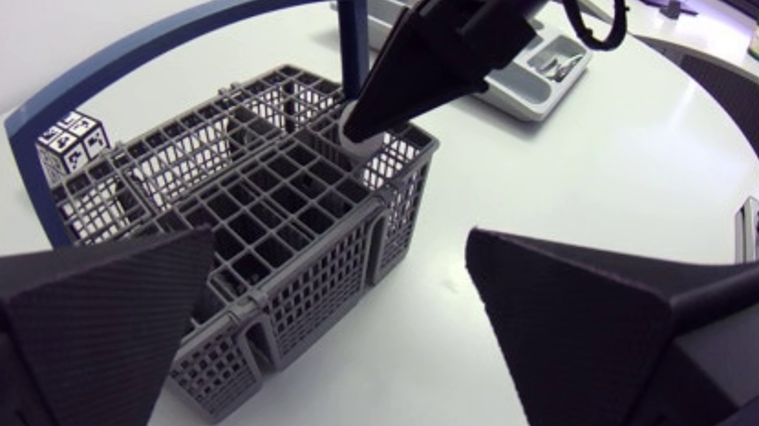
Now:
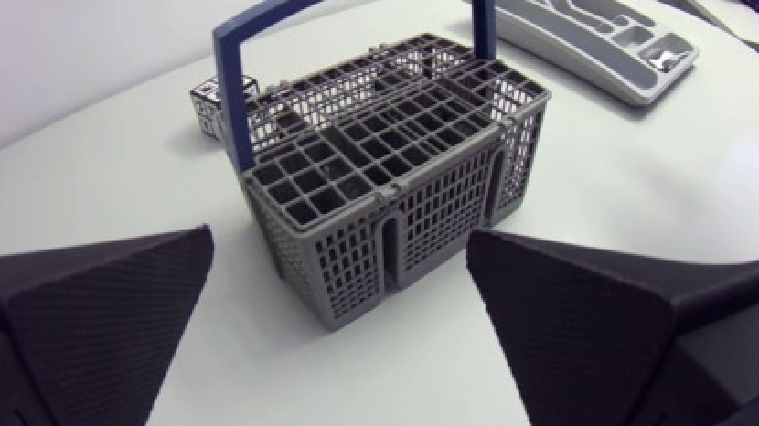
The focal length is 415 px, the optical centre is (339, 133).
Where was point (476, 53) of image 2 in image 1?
[345, 91]
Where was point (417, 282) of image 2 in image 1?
[298, 360]
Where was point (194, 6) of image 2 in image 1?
[43, 28]
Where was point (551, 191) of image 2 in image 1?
[439, 233]
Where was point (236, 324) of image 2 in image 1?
hidden
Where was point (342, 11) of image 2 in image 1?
hidden
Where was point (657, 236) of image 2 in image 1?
hidden
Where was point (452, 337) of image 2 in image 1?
[346, 419]
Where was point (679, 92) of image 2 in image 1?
[573, 100]
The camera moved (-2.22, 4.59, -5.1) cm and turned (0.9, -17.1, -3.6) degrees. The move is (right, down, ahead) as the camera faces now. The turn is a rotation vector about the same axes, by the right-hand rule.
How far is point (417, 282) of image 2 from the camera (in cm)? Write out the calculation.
In image 1: (298, 360)
Lens distortion: too large to triangulate
Estimated depth ~ 30.3 cm
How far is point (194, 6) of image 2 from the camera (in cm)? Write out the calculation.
In image 1: (43, 28)
Lens distortion: too large to triangulate
Estimated depth ~ 65.7 cm
